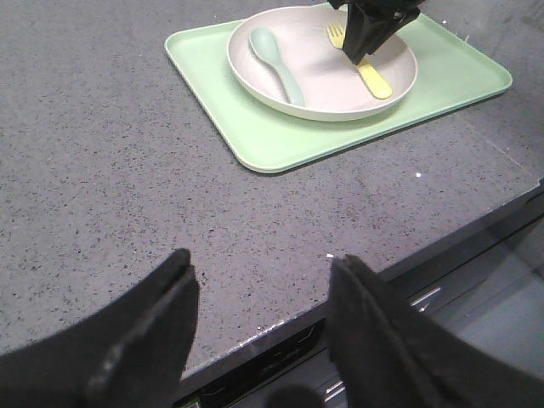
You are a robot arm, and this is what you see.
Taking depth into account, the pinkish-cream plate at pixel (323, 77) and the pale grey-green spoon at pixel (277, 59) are 6 centimeters apart.
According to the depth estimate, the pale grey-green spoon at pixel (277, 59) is 50 centimeters from the camera.
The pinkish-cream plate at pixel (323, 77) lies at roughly 50 centimeters from the camera.
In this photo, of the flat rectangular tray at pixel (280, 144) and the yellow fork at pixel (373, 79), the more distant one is the yellow fork.
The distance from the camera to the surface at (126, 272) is 32 centimeters.
